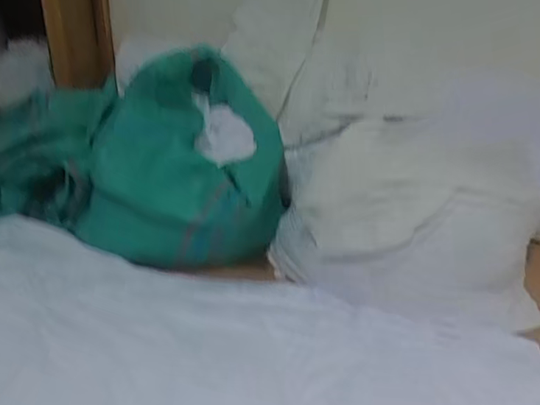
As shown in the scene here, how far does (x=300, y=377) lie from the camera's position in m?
1.19

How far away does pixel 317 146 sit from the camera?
1456 mm

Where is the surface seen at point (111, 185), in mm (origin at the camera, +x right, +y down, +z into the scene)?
(-361, -38, 1277)

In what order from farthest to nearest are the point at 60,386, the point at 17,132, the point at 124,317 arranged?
the point at 17,132, the point at 124,317, the point at 60,386

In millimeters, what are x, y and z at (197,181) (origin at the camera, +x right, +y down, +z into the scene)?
(-156, -45, 1214)

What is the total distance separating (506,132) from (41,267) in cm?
112.4

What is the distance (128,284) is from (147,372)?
25.3 centimetres

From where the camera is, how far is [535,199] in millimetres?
1334

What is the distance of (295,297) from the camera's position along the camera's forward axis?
4.303 ft

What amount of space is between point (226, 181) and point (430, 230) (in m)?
0.45

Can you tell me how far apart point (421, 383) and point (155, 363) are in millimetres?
558

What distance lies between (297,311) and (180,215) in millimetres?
346

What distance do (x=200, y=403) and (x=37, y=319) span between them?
397 millimetres

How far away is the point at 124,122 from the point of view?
1.27 m

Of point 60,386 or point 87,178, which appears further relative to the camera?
point 87,178

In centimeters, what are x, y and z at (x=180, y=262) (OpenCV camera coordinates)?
(-22.6, 15.2, 142.2)

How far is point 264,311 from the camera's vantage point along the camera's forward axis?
1.28 m

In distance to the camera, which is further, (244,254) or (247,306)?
(244,254)

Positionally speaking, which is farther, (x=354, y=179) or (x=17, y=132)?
(x=17, y=132)

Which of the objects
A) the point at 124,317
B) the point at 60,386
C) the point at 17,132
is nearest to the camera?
the point at 60,386

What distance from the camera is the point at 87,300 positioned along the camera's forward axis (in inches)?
50.03

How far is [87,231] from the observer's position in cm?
143.5

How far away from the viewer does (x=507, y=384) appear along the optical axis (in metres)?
1.19
